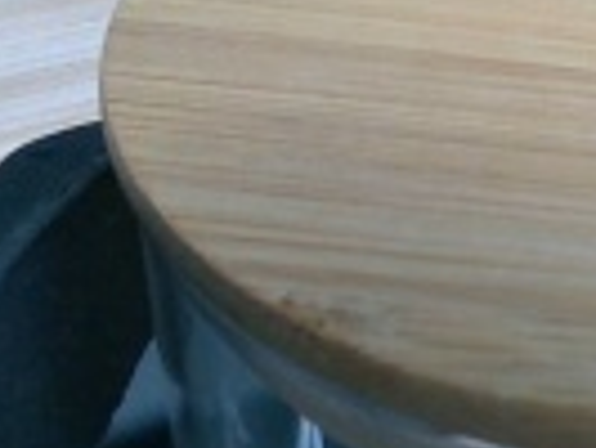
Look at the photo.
distance camera to the surface at 369,118 (inches): 2.4
sensor-to-surface at 33,324 distance (inches): 3.1
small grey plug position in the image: Small grey plug not visible
round wooden lid pixel: 584,141
